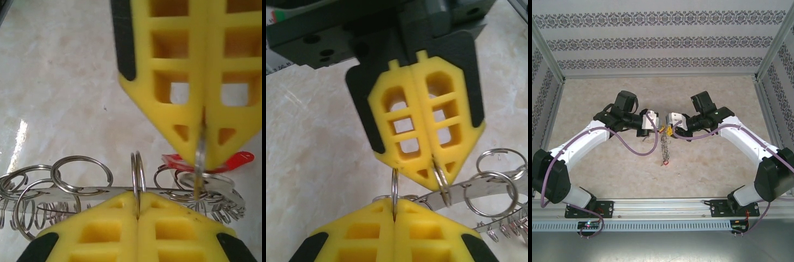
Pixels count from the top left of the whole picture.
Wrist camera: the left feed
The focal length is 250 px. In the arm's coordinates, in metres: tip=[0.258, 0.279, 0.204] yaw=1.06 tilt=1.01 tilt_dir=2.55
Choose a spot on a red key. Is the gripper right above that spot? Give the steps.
Red key: at (241, 160)
Going straight down, the gripper lands at: (113, 243)
Error right in the image ~ 0.151 m
Error up in the image ~ 0.089 m
Image right, in the arm's axes = (cos(yaw), sin(yaw)) = (cos(1.06), sin(1.06)) = (0.489, 0.872)
Image up, in the arm's axes = (-sin(yaw), cos(yaw)) = (-0.872, 0.489)
Move = error right * image right + error up * image up = 0.151 * (0.489, 0.872) + 0.089 * (-0.872, 0.489) = (-0.004, 0.175) m
Target = tip + move = (0.258, 0.279) + (-0.004, 0.175) = (0.254, 0.454) m
Length of the move = sqrt((-0.004)**2 + 0.175**2) = 0.175 m
Lined up (within 0.02 m)? 0.175 >= 0.02, so no
